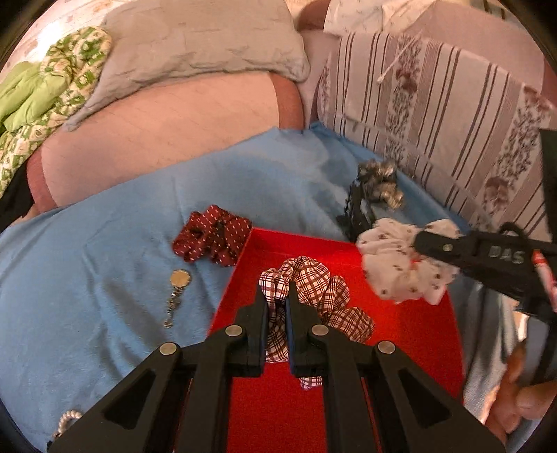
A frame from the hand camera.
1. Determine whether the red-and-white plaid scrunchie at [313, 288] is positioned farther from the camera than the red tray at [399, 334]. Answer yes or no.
No.
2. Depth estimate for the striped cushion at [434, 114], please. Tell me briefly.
10.9 inches or so.
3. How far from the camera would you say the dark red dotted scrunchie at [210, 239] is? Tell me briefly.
I'd estimate 9.2 inches.
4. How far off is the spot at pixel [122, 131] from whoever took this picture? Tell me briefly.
Approximately 13.4 inches.
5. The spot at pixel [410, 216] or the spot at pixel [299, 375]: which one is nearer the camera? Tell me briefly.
the spot at pixel [299, 375]
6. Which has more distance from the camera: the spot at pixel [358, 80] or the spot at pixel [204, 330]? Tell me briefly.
The spot at pixel [358, 80].
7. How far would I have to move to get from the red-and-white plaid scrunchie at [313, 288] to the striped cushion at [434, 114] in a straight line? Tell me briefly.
My estimate is 16.2 inches.
